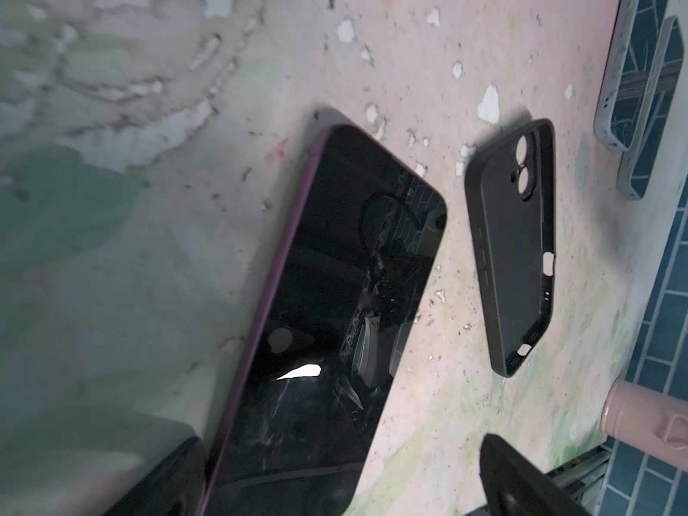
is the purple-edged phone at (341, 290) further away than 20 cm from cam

no

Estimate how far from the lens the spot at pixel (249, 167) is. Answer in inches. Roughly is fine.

Its depth is about 4 in.

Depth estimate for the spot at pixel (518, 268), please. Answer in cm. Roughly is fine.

Its depth is about 20 cm.

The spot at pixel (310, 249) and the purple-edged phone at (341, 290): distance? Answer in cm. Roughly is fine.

Just about 2 cm.

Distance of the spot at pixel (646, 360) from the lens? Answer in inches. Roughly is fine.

Looks like 22 in.

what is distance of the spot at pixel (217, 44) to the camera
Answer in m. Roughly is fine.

Approximately 0.08 m.

